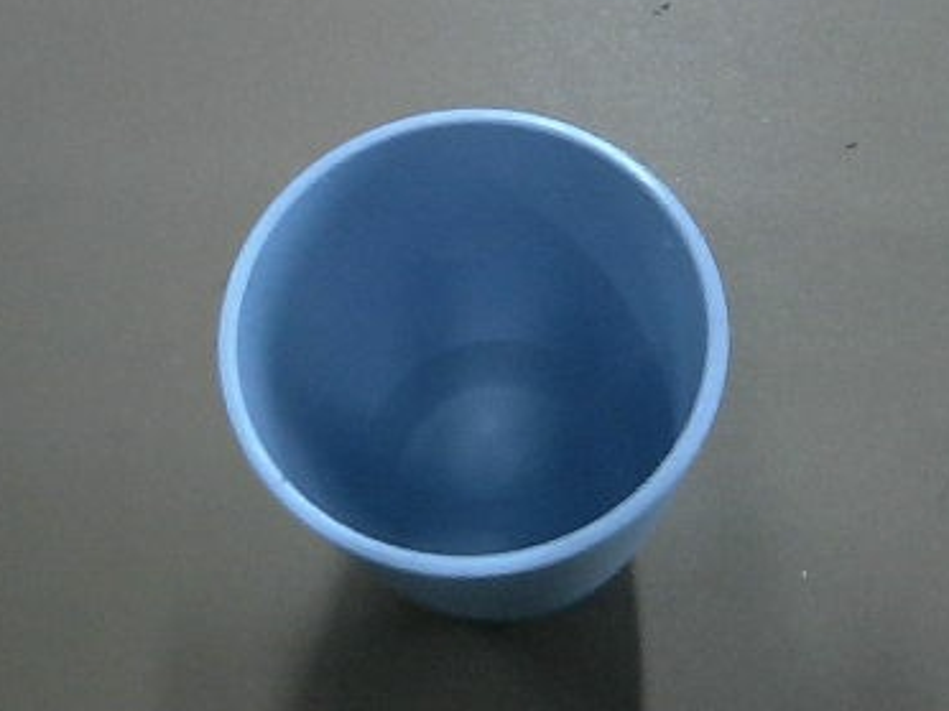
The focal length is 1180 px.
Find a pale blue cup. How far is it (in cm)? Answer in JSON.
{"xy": [478, 327], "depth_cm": 26.2}
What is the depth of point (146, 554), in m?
0.28
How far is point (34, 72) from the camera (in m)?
0.35
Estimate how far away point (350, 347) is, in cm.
24.3
